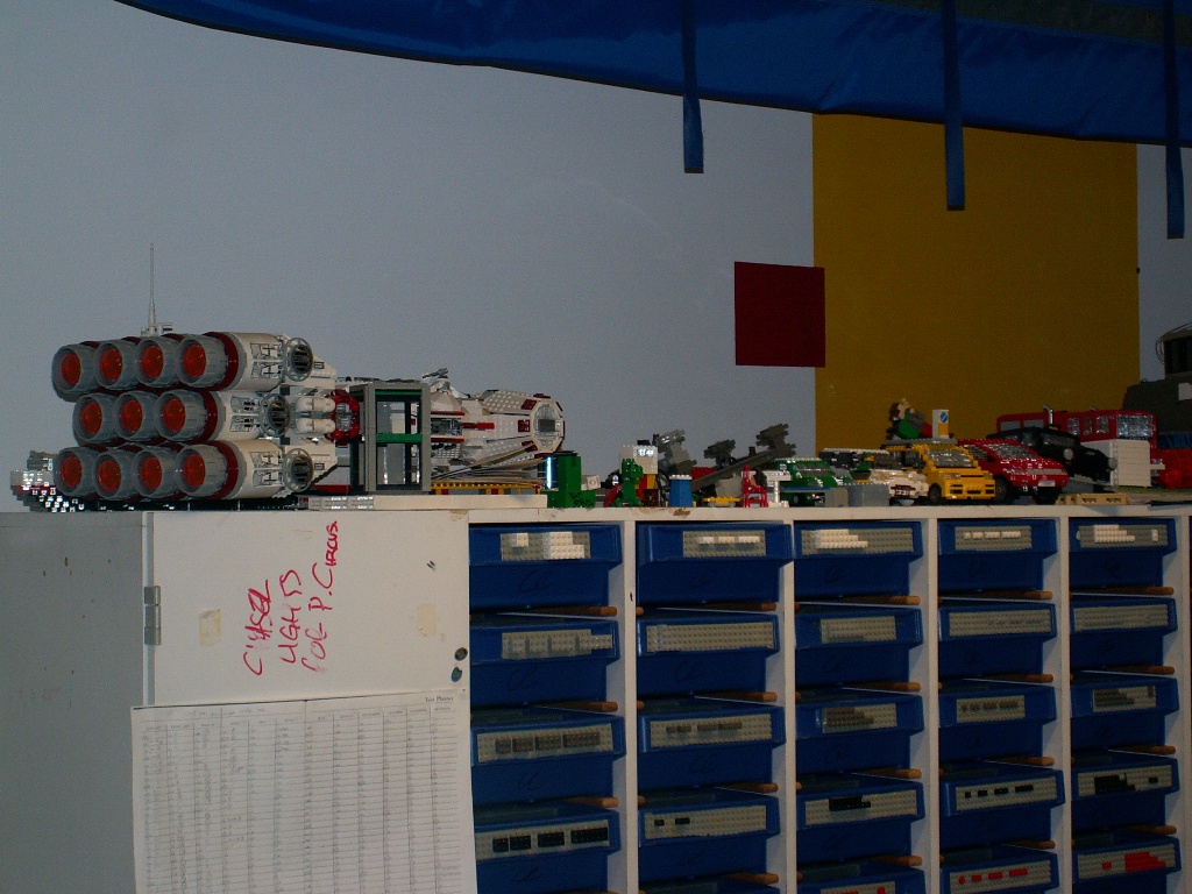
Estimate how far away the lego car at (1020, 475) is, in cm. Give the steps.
Edges: (958, 441), (1067, 484)
Physical span ~ 17.2 cm
Span in the image = sqrt((1067 - 958)**2 + (484 - 441)**2) = 117 px
Focal length ~ 2370 px
Depth = focal length * physical span / span in the image = 2370 * 17.2 / 117 = 348.4 cm
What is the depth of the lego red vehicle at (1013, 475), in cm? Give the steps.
Edges: (958, 441), (1067, 481)
Physical span ~ 17.1 cm
Span in the image = sqrt((1067 - 958)**2 + (481 - 441)**2) = 116 px
Depth = focal length * physical span / span in the image = 2370 * 17.1 / 116 = 349.4 cm
